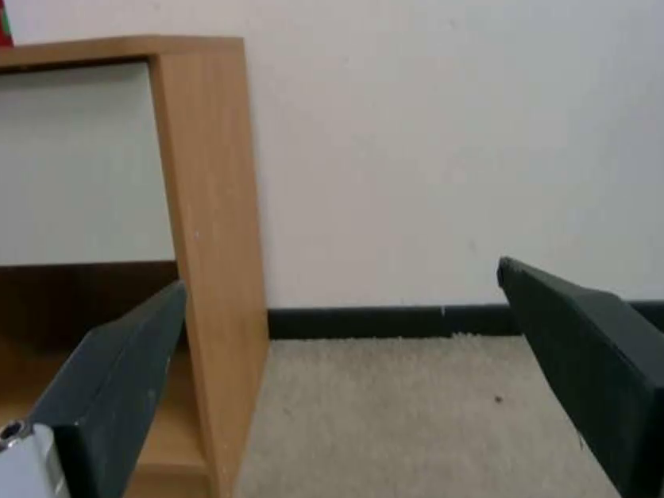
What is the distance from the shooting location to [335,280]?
2.662 feet

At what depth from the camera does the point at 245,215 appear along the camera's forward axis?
637 mm

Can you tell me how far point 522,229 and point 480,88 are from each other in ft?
0.757

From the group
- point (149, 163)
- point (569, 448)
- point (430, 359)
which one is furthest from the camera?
point (430, 359)

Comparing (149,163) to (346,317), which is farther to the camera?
(346,317)

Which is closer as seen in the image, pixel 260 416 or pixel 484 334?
pixel 260 416

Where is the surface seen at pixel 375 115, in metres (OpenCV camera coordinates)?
(0.078, -0.184, 0.709)

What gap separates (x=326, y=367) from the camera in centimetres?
76.0

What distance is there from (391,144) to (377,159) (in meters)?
0.032

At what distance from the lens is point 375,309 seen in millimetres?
825

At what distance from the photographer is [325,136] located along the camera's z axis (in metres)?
0.720

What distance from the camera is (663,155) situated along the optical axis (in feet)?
2.414

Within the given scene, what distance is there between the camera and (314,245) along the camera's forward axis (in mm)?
786

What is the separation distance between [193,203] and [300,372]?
1.305ft

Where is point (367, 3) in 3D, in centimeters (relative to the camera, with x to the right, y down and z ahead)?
(5.9, -31.4, 65.4)

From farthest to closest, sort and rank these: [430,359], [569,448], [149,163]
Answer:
[430,359] > [569,448] > [149,163]

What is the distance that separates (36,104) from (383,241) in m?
0.586

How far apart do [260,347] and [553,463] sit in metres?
0.496

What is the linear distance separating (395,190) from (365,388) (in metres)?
0.287

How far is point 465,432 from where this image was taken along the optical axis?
639 millimetres

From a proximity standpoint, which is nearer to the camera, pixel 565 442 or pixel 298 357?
pixel 565 442

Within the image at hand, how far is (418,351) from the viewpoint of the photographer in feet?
2.611

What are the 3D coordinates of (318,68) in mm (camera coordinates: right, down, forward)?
(-26, -241, 684)
